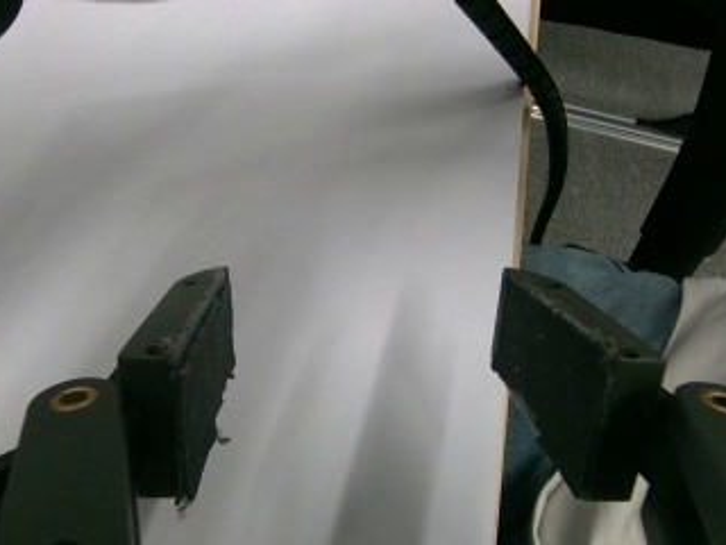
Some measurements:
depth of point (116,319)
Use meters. The depth is 0.143 meters.
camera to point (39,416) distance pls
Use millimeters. It's about 59 millimeters away.
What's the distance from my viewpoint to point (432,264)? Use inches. It's roughly 6.7 inches from the lens.
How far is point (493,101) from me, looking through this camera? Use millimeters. Estimated at 224 millimeters.
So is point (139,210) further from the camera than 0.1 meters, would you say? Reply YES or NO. YES
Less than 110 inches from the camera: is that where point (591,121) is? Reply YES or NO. YES
